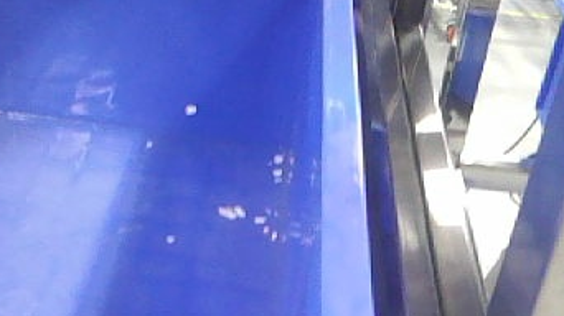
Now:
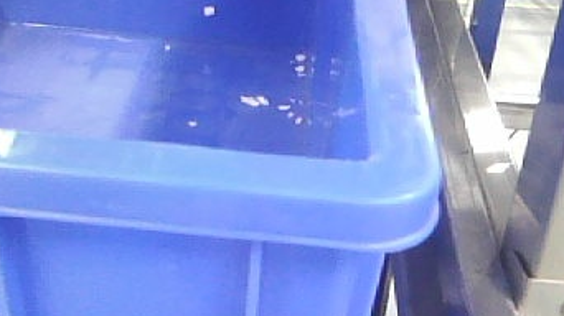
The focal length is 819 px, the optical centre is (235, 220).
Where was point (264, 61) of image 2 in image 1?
[243, 162]
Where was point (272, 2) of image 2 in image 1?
[253, 105]
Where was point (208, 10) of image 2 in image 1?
[190, 109]
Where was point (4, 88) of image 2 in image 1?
out of view
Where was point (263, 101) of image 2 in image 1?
[239, 212]
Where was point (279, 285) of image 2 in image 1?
out of view
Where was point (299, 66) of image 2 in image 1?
[276, 170]
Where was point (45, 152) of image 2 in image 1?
out of view
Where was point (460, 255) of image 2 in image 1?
out of view
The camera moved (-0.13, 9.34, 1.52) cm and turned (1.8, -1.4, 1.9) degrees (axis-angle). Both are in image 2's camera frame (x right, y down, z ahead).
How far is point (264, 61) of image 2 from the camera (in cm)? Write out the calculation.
Same point in image 1: (243, 162)
Lens distortion: small
Corrected for the turn = (243, 162) rotated by (-1.8, 1.4, -1.9) degrees = (261, 187)
Shift in y = 187 − 61 = 126 px
Pixels from centre = 187 − 220 = -33 px
Depth = (focal length × move down − pixels from centre × move ahead) ÷ shift = (819 × 9.34 − (-33) × 1.52) ÷ 126 = (7649.46 − (-50.16)) ÷ 126 = 7699.62 ÷ 126 = 61.1 cm
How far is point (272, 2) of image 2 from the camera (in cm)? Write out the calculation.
Same point in image 1: (253, 105)
Lens distortion: small
Corrected for the turn = (253, 105) rotated by (-1.8, 1.4, -1.9) degrees = (270, 130)
Shift in y = 130 − 2 = 128 px
Pixels from centre = 130 − 220 = -90 px
Depth = (focal length × move down − pixels from centre × move ahead) ÷ shift = (819 × 9.34 − (-90) × 1.52) ÷ 128 = (7649.46 − (-136.8)) ÷ 128 = 7786.26 ÷ 128 = 60.8 cm
